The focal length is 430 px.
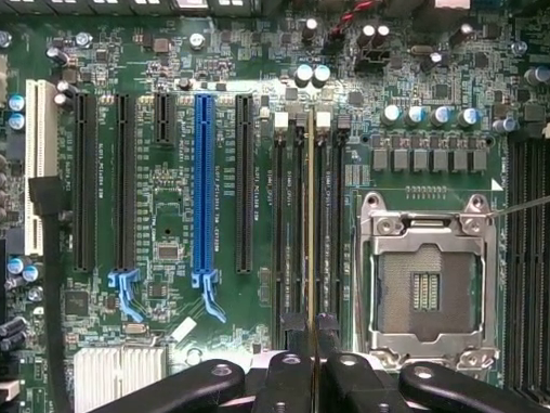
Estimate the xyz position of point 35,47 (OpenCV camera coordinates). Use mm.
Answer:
(-125, -83, 218)

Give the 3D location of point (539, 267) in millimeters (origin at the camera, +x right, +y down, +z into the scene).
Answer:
(140, 32, 224)

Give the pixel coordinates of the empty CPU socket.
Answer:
(424, 282)

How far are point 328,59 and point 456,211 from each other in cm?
10.5

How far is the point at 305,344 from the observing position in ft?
0.42

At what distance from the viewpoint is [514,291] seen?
8.80 inches

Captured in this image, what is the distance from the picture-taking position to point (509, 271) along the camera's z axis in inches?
8.91

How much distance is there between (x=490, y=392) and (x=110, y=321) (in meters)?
0.19

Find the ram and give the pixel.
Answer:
[312, 223]

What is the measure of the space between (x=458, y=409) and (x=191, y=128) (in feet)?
0.58

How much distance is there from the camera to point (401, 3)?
20.6cm

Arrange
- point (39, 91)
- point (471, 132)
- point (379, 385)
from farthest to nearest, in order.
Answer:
point (471, 132)
point (39, 91)
point (379, 385)

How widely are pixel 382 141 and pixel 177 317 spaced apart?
14.2cm

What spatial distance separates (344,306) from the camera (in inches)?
8.82

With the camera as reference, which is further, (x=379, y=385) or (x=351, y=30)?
(x=351, y=30)

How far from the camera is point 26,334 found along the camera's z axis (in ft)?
0.73

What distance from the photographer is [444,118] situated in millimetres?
216

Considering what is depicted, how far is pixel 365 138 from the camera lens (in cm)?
22.2

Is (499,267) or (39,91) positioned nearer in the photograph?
(39,91)
